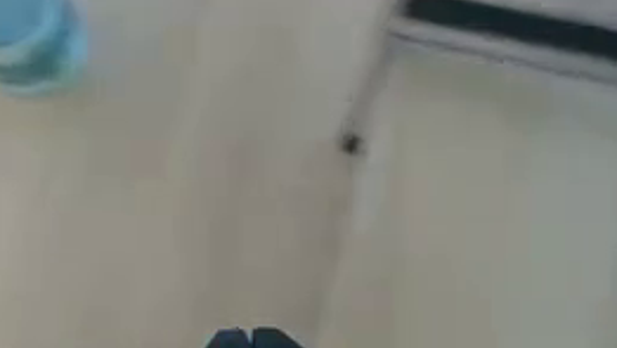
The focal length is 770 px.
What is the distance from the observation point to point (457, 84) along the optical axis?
11.32 inches

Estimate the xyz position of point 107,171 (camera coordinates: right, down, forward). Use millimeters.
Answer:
(-114, -2, 423)

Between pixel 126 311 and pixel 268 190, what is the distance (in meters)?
0.10

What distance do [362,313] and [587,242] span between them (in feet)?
0.26

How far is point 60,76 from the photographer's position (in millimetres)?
419

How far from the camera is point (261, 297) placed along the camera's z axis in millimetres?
415

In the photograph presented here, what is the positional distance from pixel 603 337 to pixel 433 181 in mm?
76

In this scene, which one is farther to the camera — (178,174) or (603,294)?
(178,174)

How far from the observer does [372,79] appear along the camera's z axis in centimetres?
44.5

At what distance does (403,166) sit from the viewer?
281 mm

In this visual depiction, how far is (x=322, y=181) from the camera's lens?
0.43 metres

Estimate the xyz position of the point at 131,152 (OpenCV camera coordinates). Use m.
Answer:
(-0.101, -0.012, 0.427)

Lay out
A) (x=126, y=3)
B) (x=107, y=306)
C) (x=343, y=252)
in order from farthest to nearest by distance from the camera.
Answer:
(x=126, y=3) → (x=107, y=306) → (x=343, y=252)

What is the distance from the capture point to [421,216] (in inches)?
10.94

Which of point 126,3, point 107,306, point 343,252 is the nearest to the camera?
point 343,252

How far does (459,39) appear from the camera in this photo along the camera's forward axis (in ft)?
0.88

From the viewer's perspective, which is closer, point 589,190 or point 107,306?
point 589,190

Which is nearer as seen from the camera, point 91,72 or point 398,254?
point 398,254

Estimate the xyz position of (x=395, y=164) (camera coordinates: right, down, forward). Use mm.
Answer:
(29, -3, 281)

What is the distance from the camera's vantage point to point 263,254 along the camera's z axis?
1.378 feet

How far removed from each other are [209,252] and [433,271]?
174 mm

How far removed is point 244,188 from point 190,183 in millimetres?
30

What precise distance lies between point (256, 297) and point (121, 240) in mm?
81
